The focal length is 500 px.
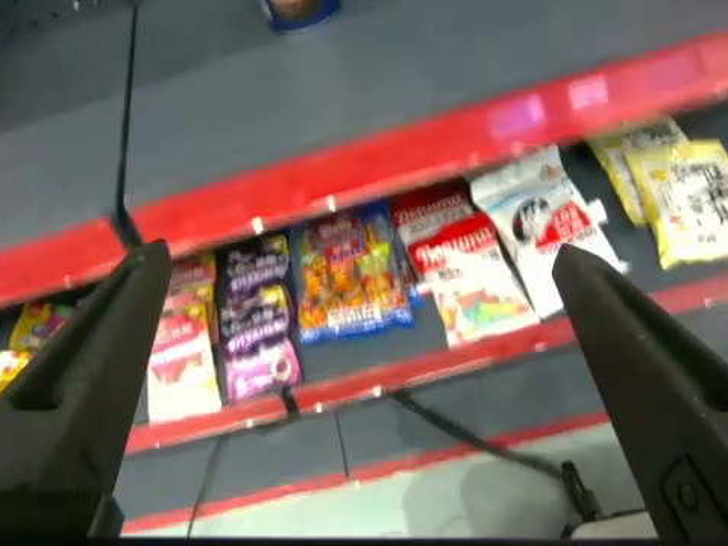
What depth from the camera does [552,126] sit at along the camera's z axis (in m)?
0.345

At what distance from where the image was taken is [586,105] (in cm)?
34.0

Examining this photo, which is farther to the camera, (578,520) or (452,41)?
(578,520)

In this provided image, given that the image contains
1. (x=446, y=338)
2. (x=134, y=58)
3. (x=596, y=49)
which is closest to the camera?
(x=596, y=49)

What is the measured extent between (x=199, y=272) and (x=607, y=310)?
75.8cm

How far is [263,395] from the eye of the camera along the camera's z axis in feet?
2.215

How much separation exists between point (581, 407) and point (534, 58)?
84.9cm

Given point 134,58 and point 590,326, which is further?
point 134,58

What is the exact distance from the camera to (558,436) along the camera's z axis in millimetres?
1045

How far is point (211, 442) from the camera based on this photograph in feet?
3.448

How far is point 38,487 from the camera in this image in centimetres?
6.2

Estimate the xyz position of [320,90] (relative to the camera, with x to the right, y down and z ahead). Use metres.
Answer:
(-0.033, -0.135, 0.367)

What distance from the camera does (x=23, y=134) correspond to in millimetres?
419

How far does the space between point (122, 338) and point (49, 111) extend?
17.52 inches

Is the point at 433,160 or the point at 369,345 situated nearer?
the point at 433,160

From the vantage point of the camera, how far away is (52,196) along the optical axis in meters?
0.362

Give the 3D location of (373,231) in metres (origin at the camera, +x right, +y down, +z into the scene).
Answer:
(0.013, -0.062, 0.758)

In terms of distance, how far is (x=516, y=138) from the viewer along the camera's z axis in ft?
1.136

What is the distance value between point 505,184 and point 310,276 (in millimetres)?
312

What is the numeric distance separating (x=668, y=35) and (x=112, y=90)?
1.402 ft

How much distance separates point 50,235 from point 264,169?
16.6cm

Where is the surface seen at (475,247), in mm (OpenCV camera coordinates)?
(152, -34, 699)

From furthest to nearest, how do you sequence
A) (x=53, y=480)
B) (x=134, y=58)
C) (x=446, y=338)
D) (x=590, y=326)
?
(x=446, y=338) > (x=134, y=58) > (x=590, y=326) > (x=53, y=480)
